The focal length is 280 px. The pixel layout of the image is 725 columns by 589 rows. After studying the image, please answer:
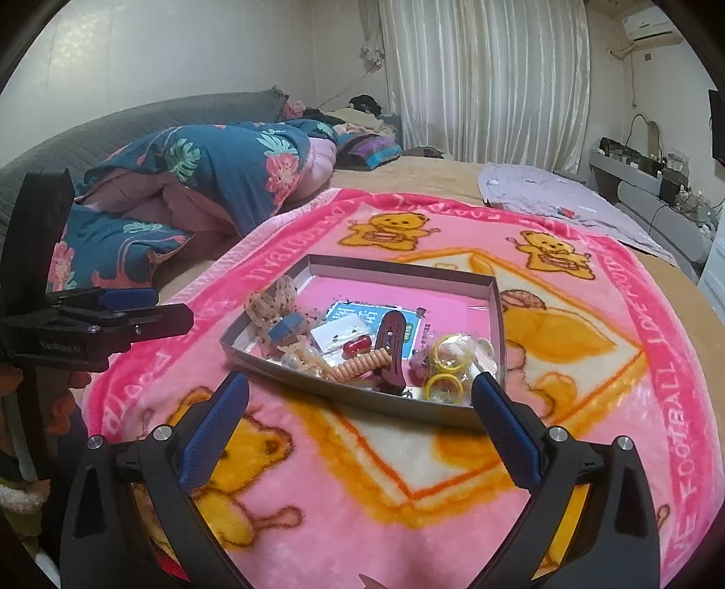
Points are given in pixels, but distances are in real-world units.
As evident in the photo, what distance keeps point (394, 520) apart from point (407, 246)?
1.530 ft

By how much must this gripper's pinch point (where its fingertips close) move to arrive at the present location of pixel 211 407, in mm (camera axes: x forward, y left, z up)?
(-48, 52, -2)

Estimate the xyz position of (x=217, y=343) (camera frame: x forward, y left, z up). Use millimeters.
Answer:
(343, 194, -62)

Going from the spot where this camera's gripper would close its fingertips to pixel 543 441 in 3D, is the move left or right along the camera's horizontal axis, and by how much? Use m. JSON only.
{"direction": "right", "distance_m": 0.054}

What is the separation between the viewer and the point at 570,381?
24.6 centimetres

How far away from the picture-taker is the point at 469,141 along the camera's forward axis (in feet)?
7.21

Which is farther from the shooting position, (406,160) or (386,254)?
(406,160)

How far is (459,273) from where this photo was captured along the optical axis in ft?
1.27

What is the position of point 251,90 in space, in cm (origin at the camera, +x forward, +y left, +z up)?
(159.5, 83.9, 160.9)

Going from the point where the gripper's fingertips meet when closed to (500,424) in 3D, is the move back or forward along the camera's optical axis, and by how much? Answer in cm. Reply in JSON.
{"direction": "back", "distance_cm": 4.7}

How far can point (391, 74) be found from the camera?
2.05m

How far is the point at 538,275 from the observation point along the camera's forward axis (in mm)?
431

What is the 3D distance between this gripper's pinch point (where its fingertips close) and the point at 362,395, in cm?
11.8

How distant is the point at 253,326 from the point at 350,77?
9.605ft

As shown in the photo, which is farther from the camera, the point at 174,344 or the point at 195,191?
the point at 195,191

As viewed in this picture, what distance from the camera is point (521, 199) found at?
30.00 inches

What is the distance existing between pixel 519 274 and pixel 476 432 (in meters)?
0.33

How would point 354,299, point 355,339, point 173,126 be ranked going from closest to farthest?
point 355,339
point 354,299
point 173,126

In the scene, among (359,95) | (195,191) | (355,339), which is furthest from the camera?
(359,95)

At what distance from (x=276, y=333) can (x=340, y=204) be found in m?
0.51

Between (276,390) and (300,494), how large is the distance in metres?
0.12

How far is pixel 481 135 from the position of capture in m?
2.12

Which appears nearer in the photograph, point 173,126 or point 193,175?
point 193,175

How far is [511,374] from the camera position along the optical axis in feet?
0.90

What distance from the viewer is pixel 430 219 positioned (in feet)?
2.13

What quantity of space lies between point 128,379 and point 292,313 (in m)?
0.27

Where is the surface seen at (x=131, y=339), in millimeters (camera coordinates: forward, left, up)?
(108, 120, -22)
